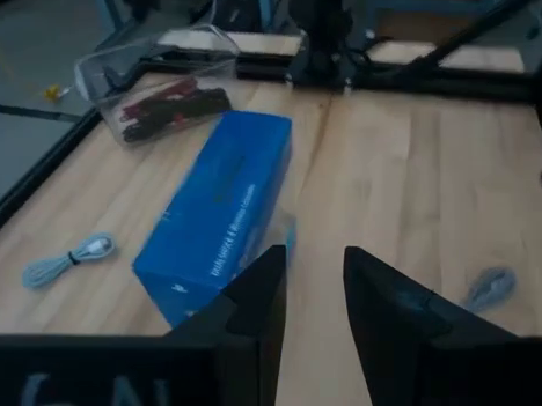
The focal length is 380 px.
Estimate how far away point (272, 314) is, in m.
0.074
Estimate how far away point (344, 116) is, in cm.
63.3
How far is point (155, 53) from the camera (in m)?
0.780
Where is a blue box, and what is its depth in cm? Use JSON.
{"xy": [198, 250], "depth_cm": 24.2}
